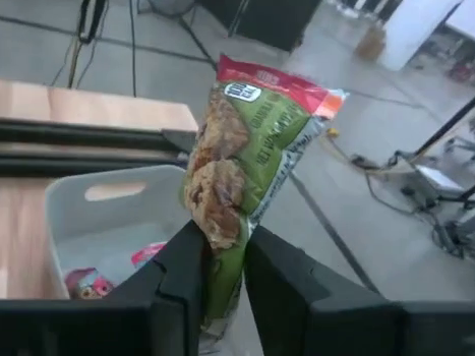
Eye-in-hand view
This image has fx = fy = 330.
The green-red bar is staying where it is; to get the white tub at [105, 210] there, must it go farther from the camera or closer to it? -> Closer.
Looking at this image, is the green-red bar placed to the right or the left of the white tub at [105, 210]? -> Right.
